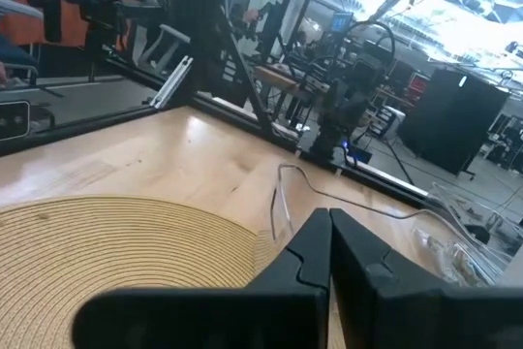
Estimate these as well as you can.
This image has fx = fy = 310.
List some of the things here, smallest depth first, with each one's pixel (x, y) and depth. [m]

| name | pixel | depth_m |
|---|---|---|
| clear plastic bag | [450, 261] | 0.515 |
| black partition panel | [451, 120] | 5.175 |

